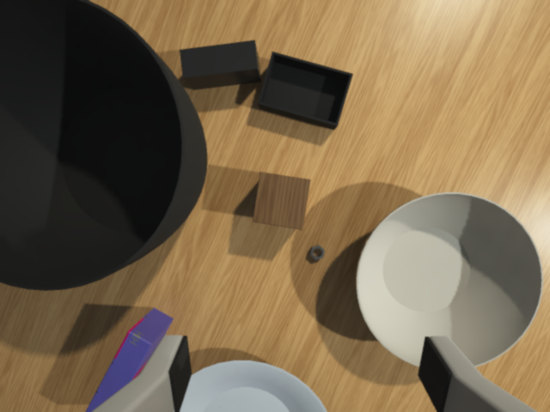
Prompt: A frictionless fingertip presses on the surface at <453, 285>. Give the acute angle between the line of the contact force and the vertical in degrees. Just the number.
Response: 0

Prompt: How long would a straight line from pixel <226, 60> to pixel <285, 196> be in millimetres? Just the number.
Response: 131

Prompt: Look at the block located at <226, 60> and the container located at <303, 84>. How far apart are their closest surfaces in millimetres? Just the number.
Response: 6

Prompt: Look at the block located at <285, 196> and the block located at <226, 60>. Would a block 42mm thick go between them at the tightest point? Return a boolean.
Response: True

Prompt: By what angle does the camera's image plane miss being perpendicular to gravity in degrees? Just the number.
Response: 4

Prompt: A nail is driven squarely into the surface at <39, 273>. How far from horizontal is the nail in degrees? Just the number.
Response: 2

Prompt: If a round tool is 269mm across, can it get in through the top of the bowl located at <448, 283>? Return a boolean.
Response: False

